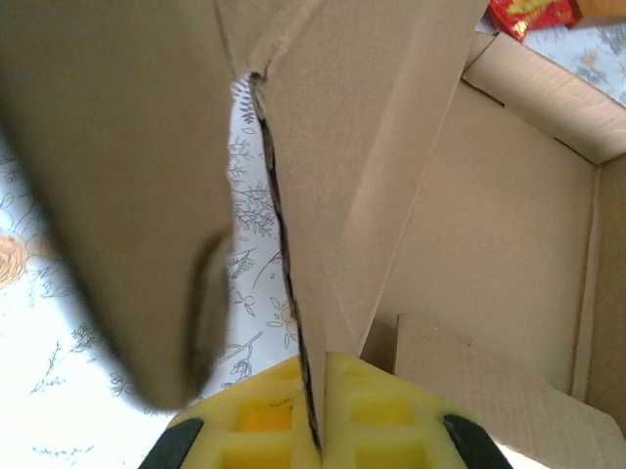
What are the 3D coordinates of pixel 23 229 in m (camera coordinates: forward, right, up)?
(0.247, -0.192, 0.004)

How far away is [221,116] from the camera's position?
0.274 m

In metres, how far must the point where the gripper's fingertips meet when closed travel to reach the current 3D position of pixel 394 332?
0.165

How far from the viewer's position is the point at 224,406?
68 millimetres

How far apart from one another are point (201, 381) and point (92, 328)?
7.8 cm

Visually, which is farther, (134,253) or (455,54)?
(455,54)

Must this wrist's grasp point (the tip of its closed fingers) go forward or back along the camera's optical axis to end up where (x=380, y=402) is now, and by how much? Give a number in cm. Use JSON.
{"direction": "back", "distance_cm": 2.3}

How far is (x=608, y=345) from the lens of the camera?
26.2cm

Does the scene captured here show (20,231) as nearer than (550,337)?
Yes

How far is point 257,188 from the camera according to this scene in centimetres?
28.5

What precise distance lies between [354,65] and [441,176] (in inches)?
4.63

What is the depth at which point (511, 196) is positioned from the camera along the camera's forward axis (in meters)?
0.306

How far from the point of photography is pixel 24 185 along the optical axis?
252mm

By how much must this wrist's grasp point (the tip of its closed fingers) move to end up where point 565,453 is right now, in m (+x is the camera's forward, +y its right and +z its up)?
(0.088, 0.118, -0.071)

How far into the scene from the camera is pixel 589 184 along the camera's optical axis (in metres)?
0.333

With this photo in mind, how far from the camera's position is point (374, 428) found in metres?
0.062

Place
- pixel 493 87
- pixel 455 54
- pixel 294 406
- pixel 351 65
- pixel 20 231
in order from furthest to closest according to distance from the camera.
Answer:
pixel 493 87 > pixel 455 54 > pixel 20 231 > pixel 351 65 > pixel 294 406

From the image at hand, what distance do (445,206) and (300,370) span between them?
9.28 inches

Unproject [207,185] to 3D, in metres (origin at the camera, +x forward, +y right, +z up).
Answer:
(0.265, -0.076, 0.035)

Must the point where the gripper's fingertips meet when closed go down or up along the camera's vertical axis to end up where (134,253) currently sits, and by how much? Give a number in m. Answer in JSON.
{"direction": "up", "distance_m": 0.023}

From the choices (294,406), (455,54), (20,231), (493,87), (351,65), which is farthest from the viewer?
(493,87)

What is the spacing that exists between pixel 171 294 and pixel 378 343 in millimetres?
135

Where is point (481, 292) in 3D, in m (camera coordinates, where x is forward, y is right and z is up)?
(0.274, 0.119, -0.042)

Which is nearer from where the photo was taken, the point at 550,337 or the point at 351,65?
the point at 351,65

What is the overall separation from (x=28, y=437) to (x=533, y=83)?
1.427 feet

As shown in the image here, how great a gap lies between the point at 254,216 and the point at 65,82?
0.141m

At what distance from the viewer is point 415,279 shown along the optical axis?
0.867ft
